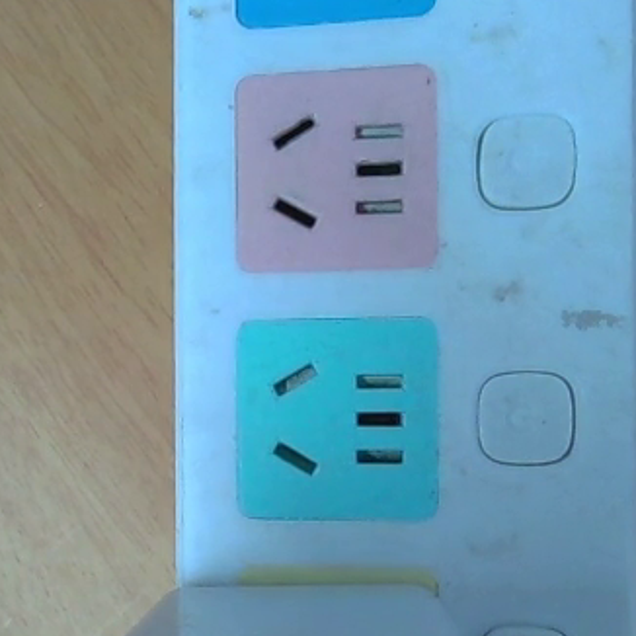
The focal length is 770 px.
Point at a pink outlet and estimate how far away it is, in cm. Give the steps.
Position in the image: (334, 145)
Endpoints: (334, 71), (339, 270)
Size in pixels = √((339 - 334)² + (270 - 71)²) = 199 px
Actual size ≈ 3.3 cm
Depth = focal length · actual size / size in pixels = 770 · 3.3 / 199 = 12.8 cm
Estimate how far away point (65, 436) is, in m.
0.168
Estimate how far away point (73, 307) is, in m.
0.167
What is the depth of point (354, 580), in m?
0.127
